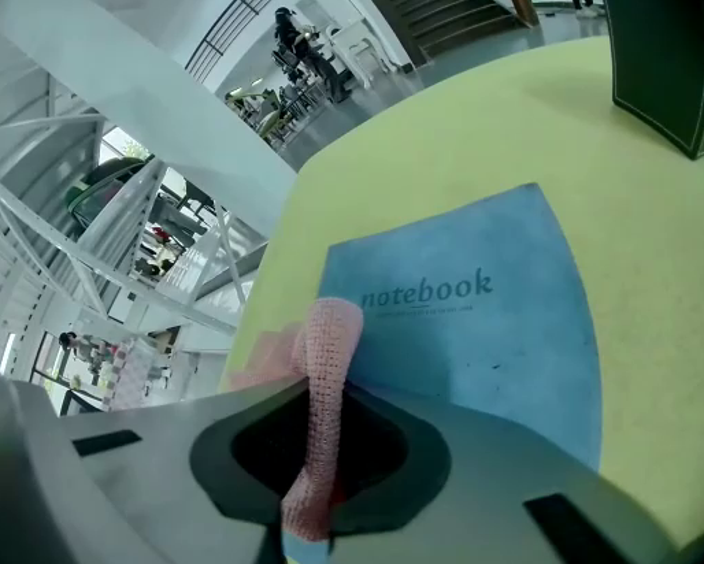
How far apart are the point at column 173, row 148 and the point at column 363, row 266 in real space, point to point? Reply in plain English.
Straight-line distance, the point at column 173, row 148 to the point at column 363, row 266: 83.0 cm.

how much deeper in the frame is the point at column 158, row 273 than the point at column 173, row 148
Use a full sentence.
The camera's distance to the point at column 158, row 273 is greater than its distance to the point at column 173, row 148 by 307.6 cm.

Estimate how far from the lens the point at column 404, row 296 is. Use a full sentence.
From the viewpoint of this photo, the point at column 404, row 296 is 11.3 cm away.

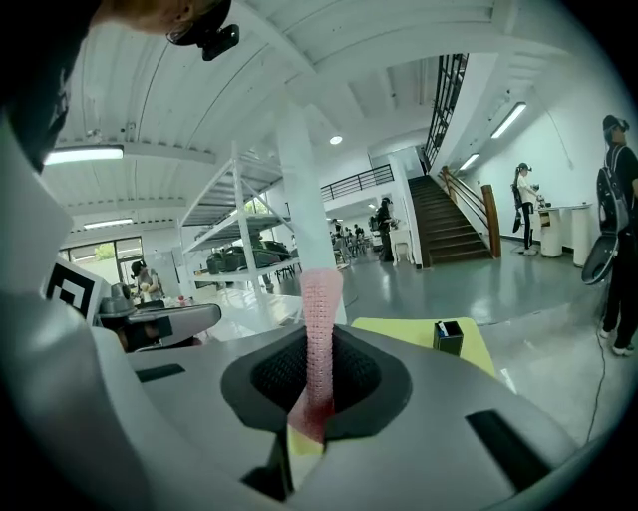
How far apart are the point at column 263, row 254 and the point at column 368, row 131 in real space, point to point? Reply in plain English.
Straight-line distance, the point at column 263, row 254 to the point at column 368, row 131: 609.8 cm.

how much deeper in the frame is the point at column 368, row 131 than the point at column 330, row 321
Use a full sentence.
The camera's distance to the point at column 368, row 131 is greater than its distance to the point at column 330, row 321 by 456.9 cm.

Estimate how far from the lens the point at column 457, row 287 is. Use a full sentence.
From the viewpoint of this photo, the point at column 457, row 287 is 146.3 cm away.

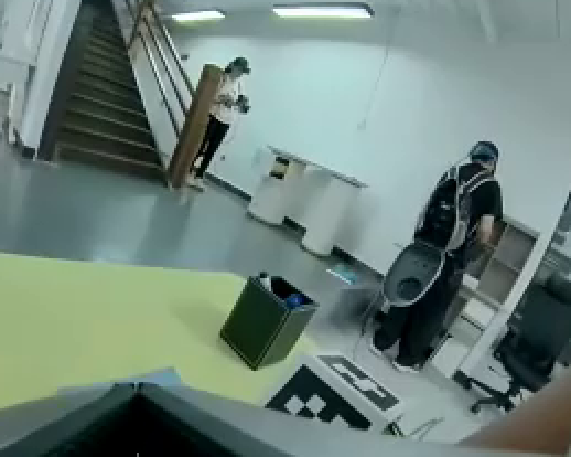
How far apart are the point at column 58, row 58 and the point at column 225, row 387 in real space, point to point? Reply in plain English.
Straight-line distance, the point at column 58, row 58 to the point at column 225, row 387: 259.4 cm.

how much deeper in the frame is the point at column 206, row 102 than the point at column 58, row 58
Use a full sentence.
The camera's distance to the point at column 206, row 102 is greater than its distance to the point at column 58, row 58 by 110.5 cm.

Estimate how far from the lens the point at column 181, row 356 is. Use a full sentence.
From the viewpoint of this photo, the point at column 181, row 356 is 43.3 cm away.

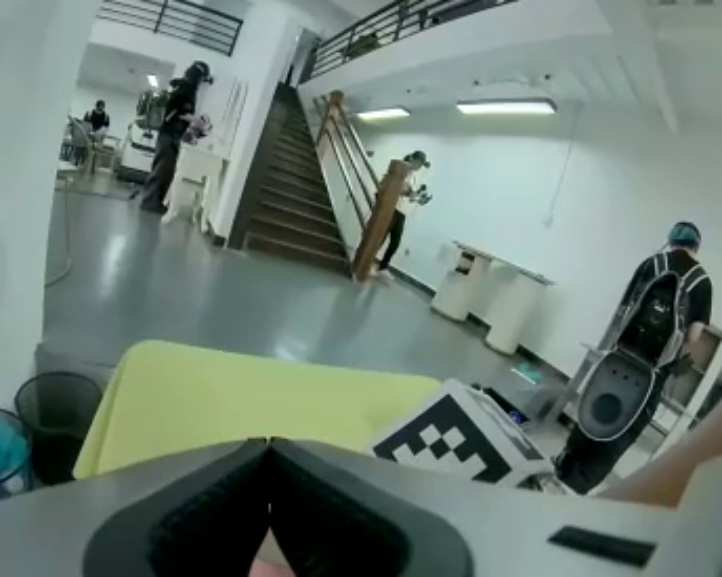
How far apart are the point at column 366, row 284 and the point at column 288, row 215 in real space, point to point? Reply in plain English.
Straight-line distance, the point at column 366, row 284 to the point at column 288, row 215: 107.3 cm.

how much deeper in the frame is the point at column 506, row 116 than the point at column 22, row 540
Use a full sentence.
The camera's distance to the point at column 506, row 116 is greater than its distance to the point at column 22, row 540 by 342.6 cm.

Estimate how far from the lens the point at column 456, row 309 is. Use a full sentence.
From the viewpoint of this photo, the point at column 456, row 309 is 338.4 cm away.

